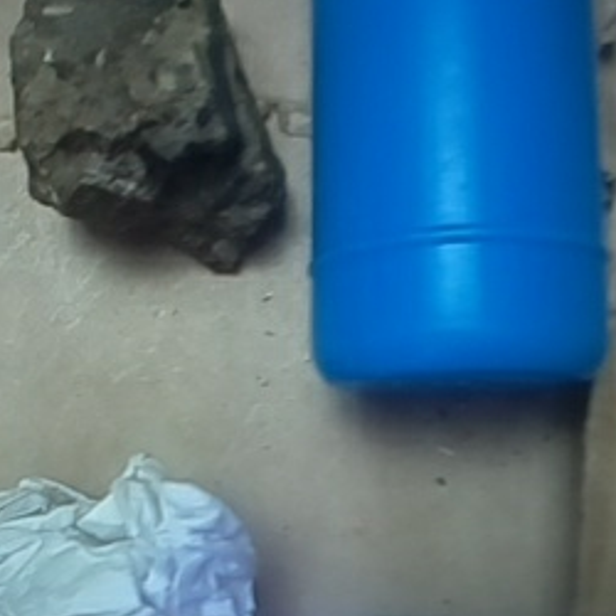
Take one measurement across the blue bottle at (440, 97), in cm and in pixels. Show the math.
Actual span: about 3.2 cm
Endpoints: (313, 99), (594, 95)
Span in pixels = sqrt((594 - 313)^2 + (99 - 95)^2) = 281 px
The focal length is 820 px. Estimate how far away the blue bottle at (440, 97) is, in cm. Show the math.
Distance = focal length * actual span / span in pixels = 820 * 3.2 / 281 = 9.3 cm
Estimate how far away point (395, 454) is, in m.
0.116
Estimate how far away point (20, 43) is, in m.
0.098
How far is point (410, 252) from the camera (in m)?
0.089
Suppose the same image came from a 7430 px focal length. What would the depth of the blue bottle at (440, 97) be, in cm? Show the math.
Distance = focal length * actual span / span in pixels = 7430 * 3.2 / 281 = 84.6 cm
